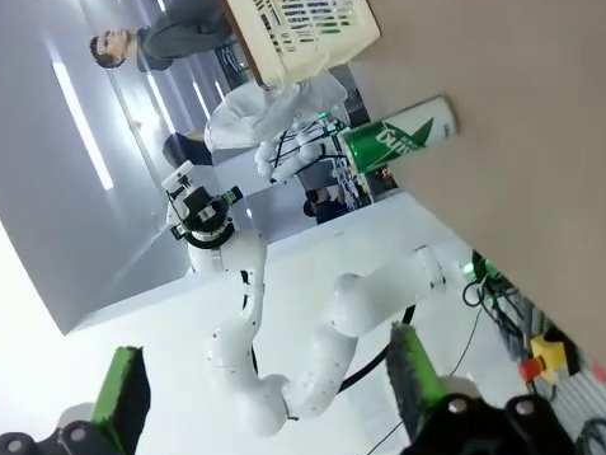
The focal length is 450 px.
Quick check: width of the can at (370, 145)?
roughly 4.7 cm

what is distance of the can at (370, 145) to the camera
roughly 50.7 cm

